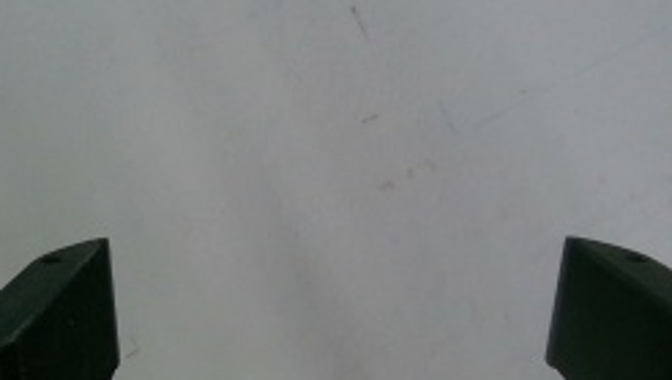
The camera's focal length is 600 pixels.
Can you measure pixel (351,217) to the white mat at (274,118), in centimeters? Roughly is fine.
5

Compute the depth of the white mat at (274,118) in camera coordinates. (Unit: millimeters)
235

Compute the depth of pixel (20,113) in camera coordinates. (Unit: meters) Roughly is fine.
0.23

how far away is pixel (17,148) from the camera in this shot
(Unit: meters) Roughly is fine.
0.22

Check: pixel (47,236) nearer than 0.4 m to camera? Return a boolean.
true

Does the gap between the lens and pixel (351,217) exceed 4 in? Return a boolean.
true

